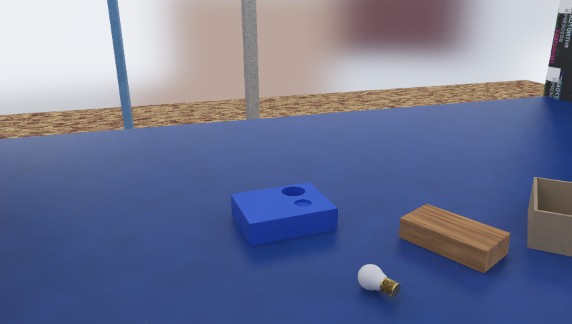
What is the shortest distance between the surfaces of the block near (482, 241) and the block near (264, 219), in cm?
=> 7.3
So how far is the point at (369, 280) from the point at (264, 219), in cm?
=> 14.7
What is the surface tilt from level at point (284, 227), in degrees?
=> 90
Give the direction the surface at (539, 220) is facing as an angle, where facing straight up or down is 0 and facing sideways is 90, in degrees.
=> 90
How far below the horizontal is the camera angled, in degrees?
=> 20
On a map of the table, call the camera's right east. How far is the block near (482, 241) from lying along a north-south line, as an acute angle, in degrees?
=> 42
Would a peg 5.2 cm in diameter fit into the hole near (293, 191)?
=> nope
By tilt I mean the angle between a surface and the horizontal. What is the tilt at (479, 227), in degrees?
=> 0
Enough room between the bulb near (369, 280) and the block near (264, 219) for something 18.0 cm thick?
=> nope
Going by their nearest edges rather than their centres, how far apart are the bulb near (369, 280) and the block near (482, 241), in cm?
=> 9.0
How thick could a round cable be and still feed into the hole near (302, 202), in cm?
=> 2.1
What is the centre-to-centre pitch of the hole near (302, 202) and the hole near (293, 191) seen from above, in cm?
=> 3.8
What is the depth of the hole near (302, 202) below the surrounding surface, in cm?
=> 0.4
